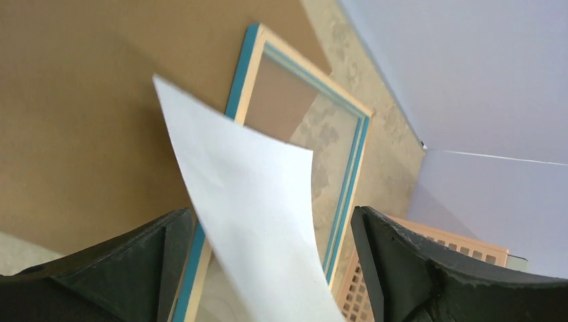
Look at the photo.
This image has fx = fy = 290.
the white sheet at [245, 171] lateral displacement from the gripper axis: 1.7 inches left.
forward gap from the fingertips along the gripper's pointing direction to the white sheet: 5.8 inches.
